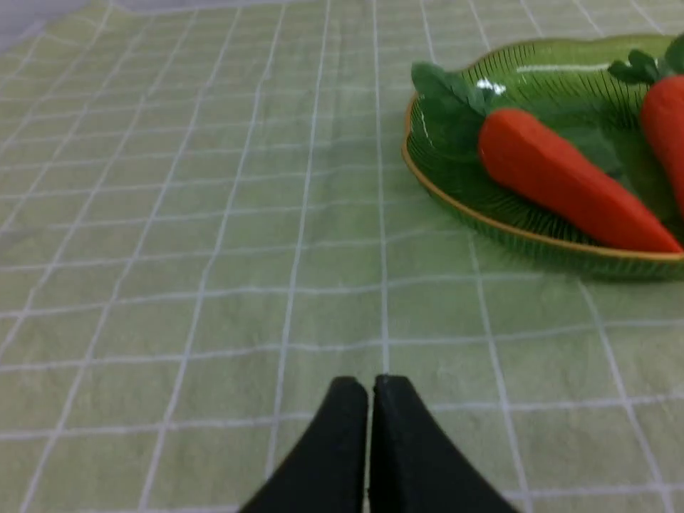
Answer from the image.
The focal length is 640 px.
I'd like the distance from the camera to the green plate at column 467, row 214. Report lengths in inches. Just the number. 12.3
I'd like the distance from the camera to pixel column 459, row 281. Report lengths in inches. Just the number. 12.7
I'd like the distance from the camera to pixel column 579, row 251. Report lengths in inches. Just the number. 10.9
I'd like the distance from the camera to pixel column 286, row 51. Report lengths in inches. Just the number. 23.1
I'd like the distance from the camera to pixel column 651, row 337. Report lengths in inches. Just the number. 11.1
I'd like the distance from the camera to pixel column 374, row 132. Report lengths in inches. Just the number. 17.8
